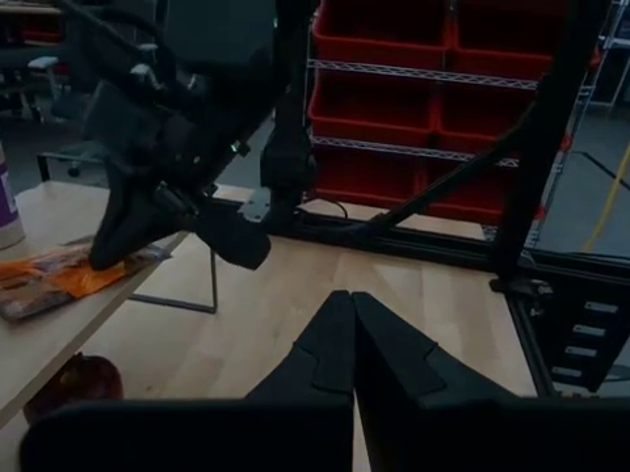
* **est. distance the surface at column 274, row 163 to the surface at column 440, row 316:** 33.1 cm
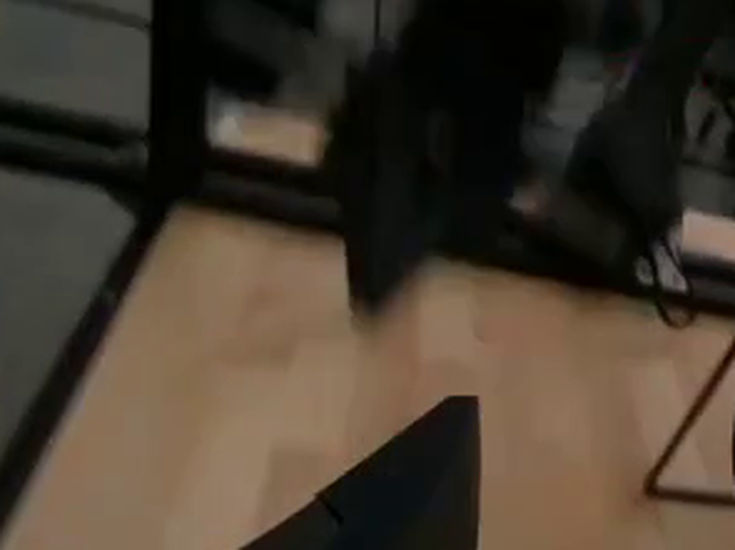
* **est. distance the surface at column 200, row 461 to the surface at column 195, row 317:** 12.9 cm
